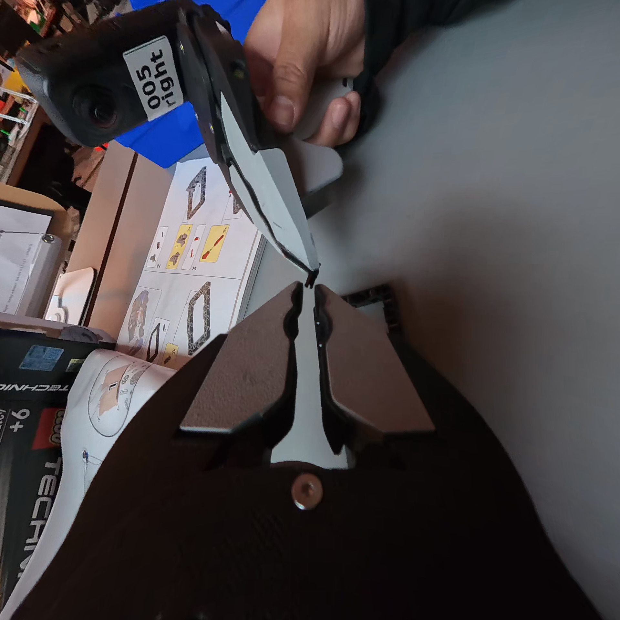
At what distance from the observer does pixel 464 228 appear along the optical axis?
15.5cm

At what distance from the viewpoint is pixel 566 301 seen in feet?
0.405

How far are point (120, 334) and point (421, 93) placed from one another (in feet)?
1.278

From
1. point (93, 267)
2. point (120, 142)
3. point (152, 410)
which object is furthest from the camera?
point (93, 267)

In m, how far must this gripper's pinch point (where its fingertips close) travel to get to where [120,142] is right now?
0.371

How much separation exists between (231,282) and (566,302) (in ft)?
0.746

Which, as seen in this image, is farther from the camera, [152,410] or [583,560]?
[583,560]

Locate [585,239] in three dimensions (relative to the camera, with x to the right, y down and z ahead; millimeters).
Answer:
(133, -34, 126)

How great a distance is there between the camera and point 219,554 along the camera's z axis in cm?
4.2

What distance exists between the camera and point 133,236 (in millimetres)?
390

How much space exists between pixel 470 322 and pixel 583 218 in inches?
2.82

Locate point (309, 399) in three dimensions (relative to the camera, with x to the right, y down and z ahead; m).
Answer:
(0.000, 0.061, 0.176)

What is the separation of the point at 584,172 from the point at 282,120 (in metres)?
0.160

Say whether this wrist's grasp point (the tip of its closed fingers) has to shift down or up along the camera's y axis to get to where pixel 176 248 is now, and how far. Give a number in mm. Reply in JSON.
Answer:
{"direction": "up", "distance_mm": 58}

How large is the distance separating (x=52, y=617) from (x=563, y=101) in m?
0.264

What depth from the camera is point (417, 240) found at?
168 mm

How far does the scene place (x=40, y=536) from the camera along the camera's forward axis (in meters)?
0.254

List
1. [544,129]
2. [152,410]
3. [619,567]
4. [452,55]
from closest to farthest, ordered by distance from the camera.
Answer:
1. [152,410]
2. [619,567]
3. [544,129]
4. [452,55]

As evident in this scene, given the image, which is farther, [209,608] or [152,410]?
[152,410]

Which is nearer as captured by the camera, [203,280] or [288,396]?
[288,396]

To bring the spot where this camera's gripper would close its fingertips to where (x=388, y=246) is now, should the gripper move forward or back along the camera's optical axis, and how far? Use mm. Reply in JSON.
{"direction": "forward", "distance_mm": 24}

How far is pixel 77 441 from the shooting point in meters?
0.247

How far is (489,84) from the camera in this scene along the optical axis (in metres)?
0.171

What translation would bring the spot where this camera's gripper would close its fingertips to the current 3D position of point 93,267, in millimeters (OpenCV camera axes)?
(-366, -56, 287)

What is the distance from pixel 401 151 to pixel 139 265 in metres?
0.348

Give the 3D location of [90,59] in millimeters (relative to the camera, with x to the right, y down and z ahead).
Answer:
(-114, -129, 134)

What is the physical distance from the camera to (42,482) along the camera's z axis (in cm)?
26.3
